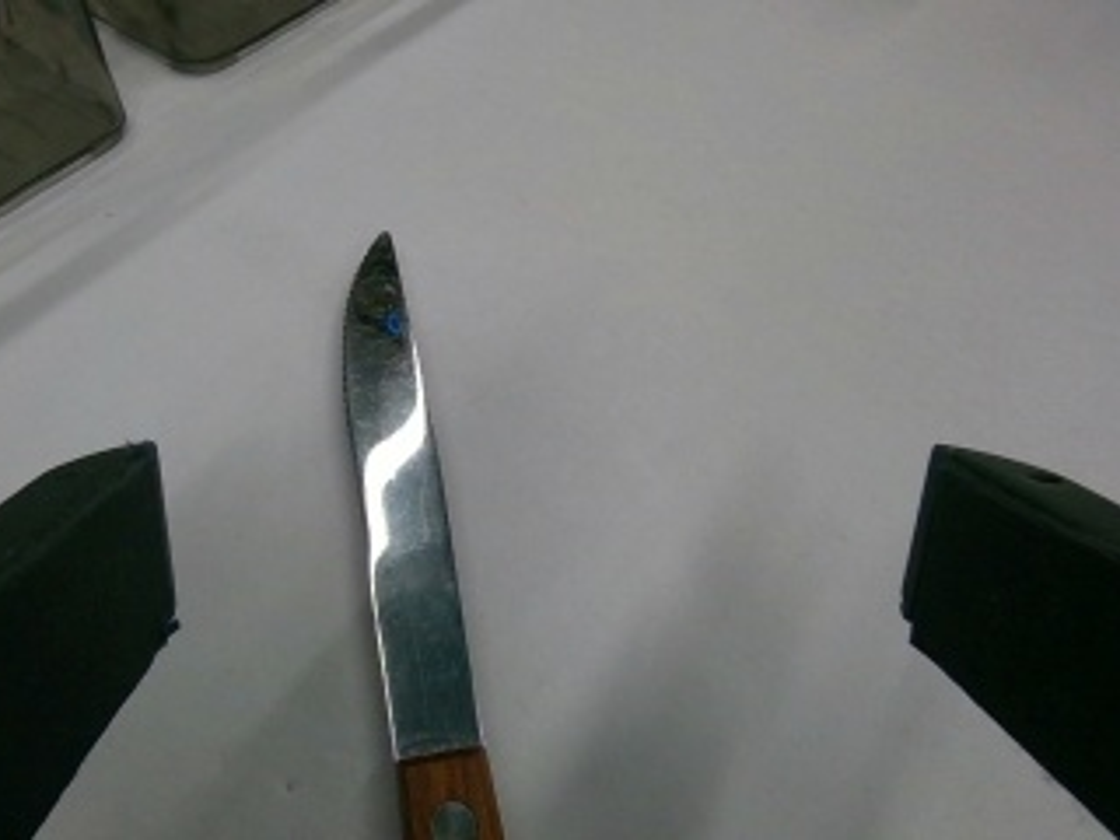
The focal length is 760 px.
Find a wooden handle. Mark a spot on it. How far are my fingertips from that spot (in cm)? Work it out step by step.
Where the fingertips would meet: pixel (533, 470), depth ≈ 11.4 cm
Wooden handle: pixel (446, 778), depth ≈ 11.1 cm
Forward = object depth - fingertip depth = 11.1 - 11.4 = -0.3 cm
Right of the fingertips ≈ -1.3 cm
Down from the fingertips ≈ 4.5 cm
Total distance = sqrt(forward^2 + right^2 + down^2) = sqrt((-0.3)^2 + (-1.3)^2 + 4.5^2) = 4.7 cm
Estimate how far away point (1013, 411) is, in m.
0.157
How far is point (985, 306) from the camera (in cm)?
17.4
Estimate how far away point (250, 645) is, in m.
0.123
